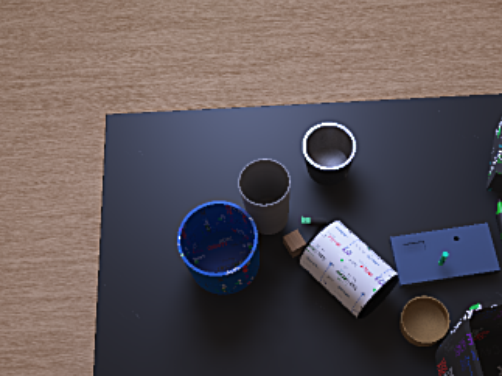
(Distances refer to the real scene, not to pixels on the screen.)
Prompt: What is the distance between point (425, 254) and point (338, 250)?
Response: about 13.2 cm

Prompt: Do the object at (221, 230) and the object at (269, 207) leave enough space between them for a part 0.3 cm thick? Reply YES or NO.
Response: YES

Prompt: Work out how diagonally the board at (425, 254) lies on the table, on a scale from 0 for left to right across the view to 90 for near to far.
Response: about 7 deg

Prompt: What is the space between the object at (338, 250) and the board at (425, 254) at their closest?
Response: about 1.0 cm

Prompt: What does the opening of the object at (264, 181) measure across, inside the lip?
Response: about 6.1 cm

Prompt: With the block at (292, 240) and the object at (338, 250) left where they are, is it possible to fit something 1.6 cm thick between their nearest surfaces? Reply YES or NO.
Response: NO

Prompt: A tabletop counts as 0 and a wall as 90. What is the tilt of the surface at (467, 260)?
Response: about 0 deg

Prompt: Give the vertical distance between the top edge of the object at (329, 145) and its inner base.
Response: about 5.3 cm

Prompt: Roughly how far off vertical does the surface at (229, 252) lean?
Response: about 90 deg

